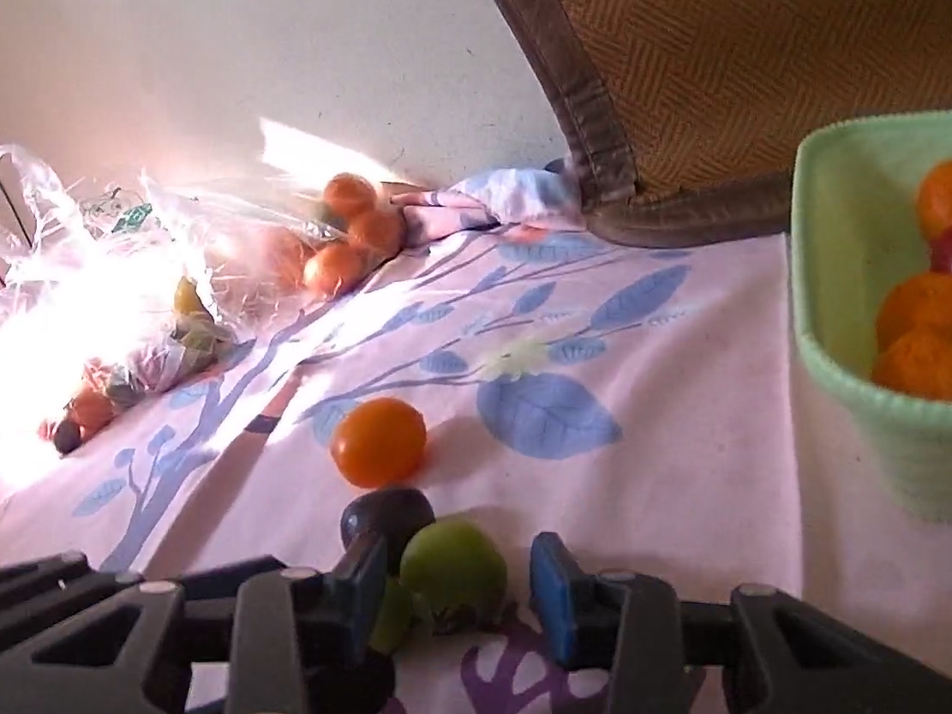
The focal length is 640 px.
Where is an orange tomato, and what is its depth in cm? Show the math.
Position in the image: (381, 437)
Endpoints: (336, 465), (423, 421)
Apparent size = sqrt((423 - 336)**2 + (465 - 421)**2) = 97 px
Physical size ~ 3.5 cm
Depth = focal length * physical size / apparent size = 640 * 3.5 / 97 = 23.1 cm
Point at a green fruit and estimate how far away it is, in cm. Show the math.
Position in the image: (452, 565)
Endpoints: (423, 528), (487, 621)
Apparent size = sqrt((487 - 423)**2 + (621 - 528)**2) = 113 px
Physical size ~ 3.0 cm
Depth = focal length * physical size / apparent size = 640 * 3.0 / 113 = 17.0 cm
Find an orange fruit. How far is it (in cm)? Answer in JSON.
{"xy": [943, 302], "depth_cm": 13.3}
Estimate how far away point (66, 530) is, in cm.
31.4
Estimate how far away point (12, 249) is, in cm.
37.3
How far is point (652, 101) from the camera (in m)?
0.328
